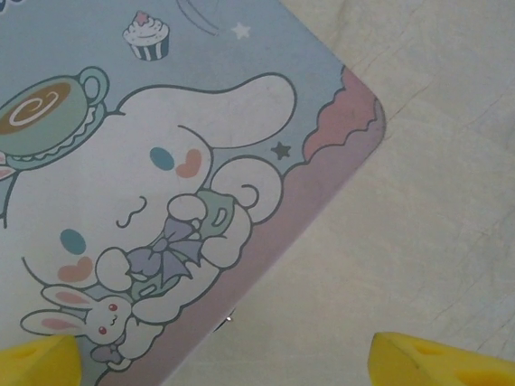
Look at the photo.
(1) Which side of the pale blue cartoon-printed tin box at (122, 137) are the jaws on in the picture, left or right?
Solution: Right
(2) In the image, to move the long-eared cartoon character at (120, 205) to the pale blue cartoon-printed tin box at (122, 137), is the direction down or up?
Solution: Up
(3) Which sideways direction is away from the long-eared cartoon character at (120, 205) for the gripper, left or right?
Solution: Right
